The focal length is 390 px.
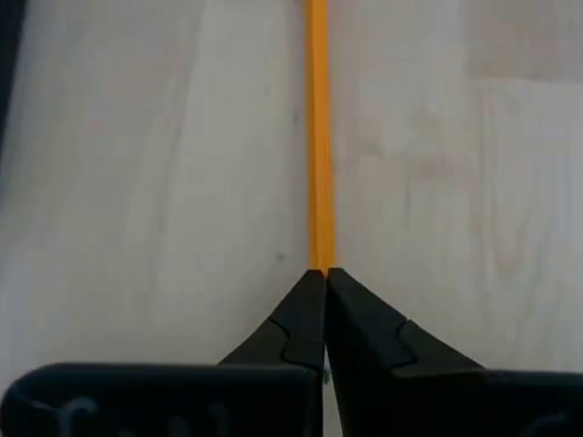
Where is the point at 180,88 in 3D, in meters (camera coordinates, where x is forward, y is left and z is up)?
(0.105, 0.030, 0.035)

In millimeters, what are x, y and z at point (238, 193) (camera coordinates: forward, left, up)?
(99, 13, 6)

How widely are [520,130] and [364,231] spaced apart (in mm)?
48

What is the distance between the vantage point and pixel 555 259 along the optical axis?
0.095 meters

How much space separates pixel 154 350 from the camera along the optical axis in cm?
9.2

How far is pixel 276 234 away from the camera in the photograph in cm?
9.7

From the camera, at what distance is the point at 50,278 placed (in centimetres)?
9.5

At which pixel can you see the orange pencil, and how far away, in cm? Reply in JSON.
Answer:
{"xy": [318, 135], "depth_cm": 10.1}

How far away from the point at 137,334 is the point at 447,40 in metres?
0.110

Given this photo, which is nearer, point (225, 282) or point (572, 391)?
point (572, 391)

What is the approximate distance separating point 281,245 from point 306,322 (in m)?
0.026

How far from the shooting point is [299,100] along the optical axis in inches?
4.09

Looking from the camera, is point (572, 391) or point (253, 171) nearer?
point (572, 391)

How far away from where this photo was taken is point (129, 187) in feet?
0.326

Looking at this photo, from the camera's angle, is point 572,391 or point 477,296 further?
point 477,296

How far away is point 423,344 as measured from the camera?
0.215 ft

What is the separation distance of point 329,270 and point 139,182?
2.08 inches

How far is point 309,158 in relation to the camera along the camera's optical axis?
0.100 meters
